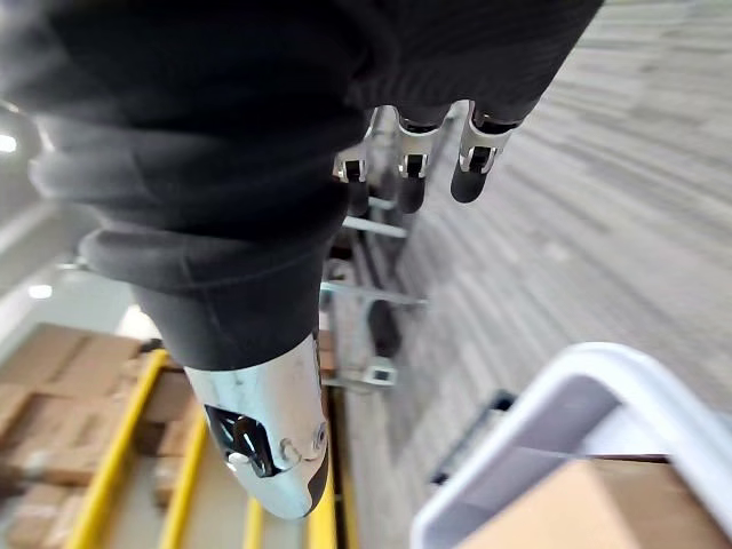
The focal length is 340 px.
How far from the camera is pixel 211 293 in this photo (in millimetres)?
56

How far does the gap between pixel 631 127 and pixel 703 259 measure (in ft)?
1.11

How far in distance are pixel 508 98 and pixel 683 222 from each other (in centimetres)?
80.9

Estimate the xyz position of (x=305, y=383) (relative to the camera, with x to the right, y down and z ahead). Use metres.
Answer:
(-0.012, 0.023, 0.083)

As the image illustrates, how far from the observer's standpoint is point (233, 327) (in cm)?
6.1

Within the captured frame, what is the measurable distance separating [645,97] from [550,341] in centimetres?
56.8

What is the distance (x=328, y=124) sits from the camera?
4.6cm

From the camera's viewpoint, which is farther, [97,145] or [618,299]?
[618,299]

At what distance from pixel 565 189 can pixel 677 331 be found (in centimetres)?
41.8

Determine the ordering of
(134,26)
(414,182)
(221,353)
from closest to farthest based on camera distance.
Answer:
(134,26) → (221,353) → (414,182)

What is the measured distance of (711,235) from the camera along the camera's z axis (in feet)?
1.93

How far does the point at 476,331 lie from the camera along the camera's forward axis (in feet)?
3.63

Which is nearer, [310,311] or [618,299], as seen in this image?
[310,311]

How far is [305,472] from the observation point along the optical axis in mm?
108

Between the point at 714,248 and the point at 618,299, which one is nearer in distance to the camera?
the point at 714,248

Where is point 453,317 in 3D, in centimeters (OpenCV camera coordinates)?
(34.2, 11.2, 123.7)

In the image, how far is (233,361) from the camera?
68mm

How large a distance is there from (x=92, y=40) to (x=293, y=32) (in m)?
0.02

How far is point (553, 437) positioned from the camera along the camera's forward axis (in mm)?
272

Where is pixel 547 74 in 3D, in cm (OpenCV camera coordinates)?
(3.6, -4.0, 6.6)

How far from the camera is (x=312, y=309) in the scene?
69 millimetres

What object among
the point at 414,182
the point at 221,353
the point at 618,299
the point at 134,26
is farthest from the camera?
the point at 618,299

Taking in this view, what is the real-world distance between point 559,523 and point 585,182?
0.87 metres
